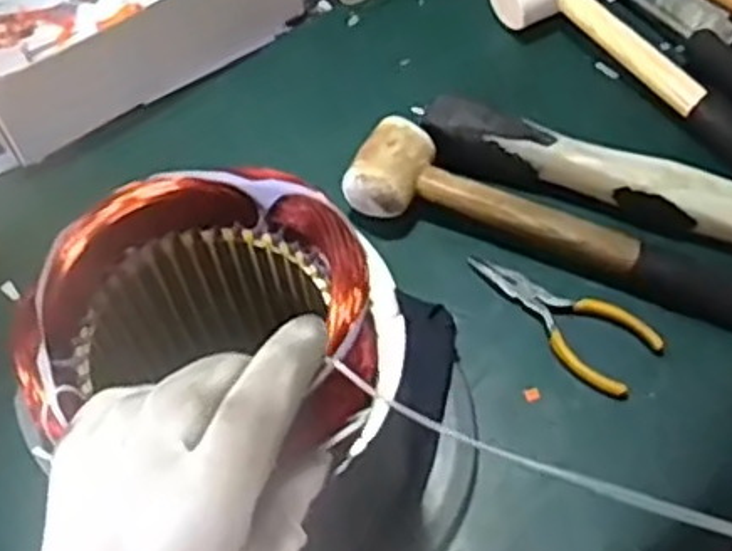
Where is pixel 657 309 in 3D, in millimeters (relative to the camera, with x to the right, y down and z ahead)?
(172, 20, 544)

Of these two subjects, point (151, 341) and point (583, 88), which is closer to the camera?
point (151, 341)

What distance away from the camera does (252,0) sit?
69.8 cm

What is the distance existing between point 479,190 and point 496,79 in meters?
0.15

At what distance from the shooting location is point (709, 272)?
0.55m

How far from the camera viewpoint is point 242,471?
29.4 centimetres

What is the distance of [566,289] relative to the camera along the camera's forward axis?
1.821ft

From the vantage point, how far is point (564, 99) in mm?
674

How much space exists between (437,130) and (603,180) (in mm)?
110

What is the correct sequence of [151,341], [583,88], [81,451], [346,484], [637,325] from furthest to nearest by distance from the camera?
[583,88], [637,325], [346,484], [151,341], [81,451]

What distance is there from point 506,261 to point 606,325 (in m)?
0.07

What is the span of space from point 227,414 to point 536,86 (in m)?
0.46

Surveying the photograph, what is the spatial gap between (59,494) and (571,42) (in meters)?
0.50

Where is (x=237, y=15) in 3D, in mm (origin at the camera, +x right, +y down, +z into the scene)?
(-94, -192, 700)

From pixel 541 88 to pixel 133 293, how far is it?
1.256ft

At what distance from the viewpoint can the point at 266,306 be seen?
16.97 inches

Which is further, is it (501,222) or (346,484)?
(501,222)

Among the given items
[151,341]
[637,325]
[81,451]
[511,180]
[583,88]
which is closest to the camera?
[81,451]

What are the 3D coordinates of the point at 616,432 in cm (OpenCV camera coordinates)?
(13.9, 8.7, 51.2)

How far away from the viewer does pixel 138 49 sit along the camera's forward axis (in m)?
0.68

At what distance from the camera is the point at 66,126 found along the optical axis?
2.182 ft

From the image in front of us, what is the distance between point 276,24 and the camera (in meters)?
0.71
